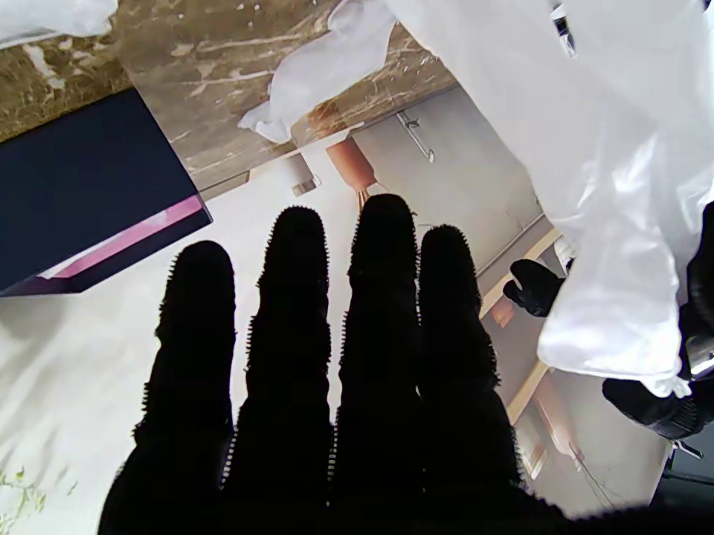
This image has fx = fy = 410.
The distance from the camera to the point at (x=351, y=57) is 35.9 centimetres.
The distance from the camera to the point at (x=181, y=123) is 33.6 centimetres.
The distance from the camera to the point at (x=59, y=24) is 17.7 centimetres.
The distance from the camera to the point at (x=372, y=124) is 79.1 centimetres.
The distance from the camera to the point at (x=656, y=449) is 102.5 centimetres.
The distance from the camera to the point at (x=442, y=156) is 85.2 centimetres.
